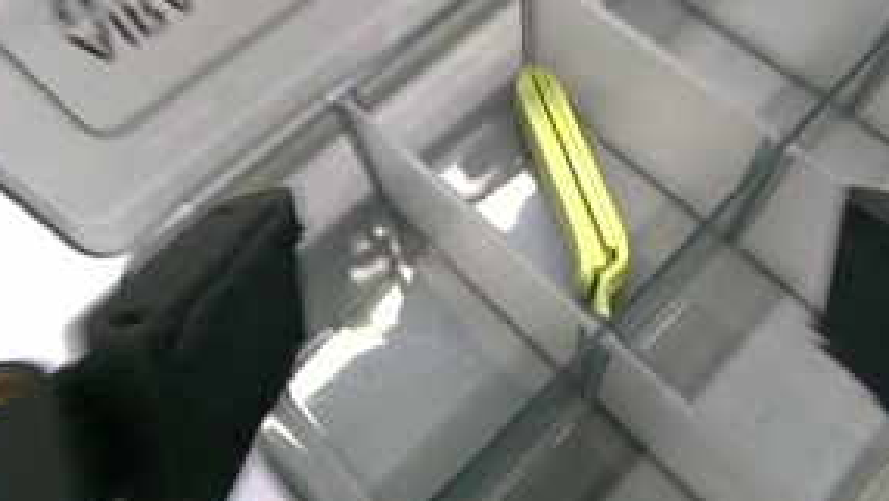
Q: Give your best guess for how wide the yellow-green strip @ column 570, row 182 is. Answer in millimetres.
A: It's about 12 mm across.
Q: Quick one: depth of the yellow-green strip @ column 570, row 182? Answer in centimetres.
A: 14.8 cm or so.
